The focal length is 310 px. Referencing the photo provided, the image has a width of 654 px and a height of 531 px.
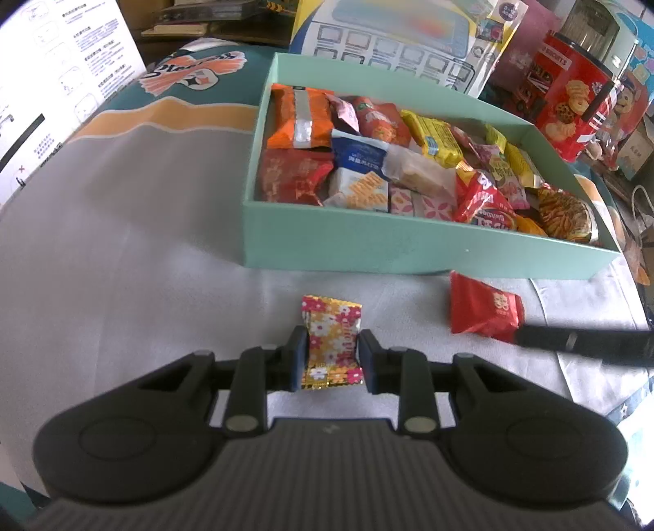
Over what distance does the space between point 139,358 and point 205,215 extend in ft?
0.36

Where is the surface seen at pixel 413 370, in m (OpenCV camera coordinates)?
(0.025, 0.034, 0.087)

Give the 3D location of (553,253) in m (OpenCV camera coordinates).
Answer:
(0.187, -0.006, 0.205)

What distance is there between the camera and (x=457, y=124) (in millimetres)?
357

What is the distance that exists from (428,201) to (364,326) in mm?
121

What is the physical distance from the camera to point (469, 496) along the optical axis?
0.120ft

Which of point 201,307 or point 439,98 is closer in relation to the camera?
point 201,307

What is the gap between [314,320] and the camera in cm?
16.0

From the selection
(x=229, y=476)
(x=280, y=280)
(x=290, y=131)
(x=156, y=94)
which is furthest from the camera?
(x=156, y=94)

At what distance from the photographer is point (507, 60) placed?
52.3cm

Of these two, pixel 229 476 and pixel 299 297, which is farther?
pixel 299 297

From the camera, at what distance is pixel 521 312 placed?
19.1 centimetres

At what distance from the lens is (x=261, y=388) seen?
7.6 centimetres

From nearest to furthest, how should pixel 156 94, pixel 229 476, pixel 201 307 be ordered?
pixel 229 476 < pixel 201 307 < pixel 156 94

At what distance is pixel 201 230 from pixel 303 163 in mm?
93

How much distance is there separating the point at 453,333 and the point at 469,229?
7.1 cm

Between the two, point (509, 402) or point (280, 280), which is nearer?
point (509, 402)

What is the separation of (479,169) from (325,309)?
215mm

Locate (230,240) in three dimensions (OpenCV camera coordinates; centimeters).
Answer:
(-6.6, -1.4, 19.4)

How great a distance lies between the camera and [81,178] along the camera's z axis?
7.67 inches

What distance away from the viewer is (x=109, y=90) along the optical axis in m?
0.28

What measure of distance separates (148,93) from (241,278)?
0.30 meters

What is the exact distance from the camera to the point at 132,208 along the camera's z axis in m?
0.19
